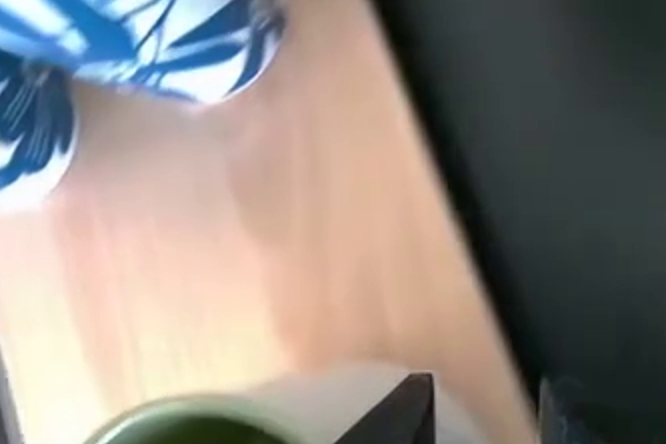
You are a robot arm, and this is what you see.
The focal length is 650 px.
- My fingers vs the blue-patterned mug @ (27,43): how far apart, left to right? In cm, please. Leave out the unit. Use signs: + is right.
= -11
- Along the line the hand is pointing, how far ahead of the fingertips does the blue-patterned mug @ (27,43) lie? In cm, please. Leave out the unit.
= 8
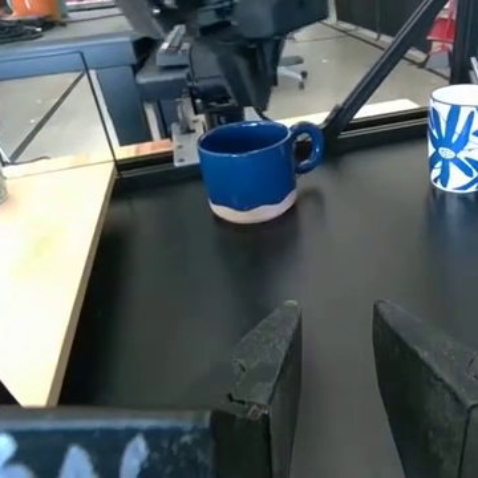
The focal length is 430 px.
- My fingers vs the blue mug @ (254,167): how far apart, left to right? In cm, please. Leave out the unit. Count right as positive.
= -6
- Along the line the hand is pointing, how far ahead of the fingertips does the blue mug @ (254,167) lie? In cm, please. Leave out the unit.
= 35
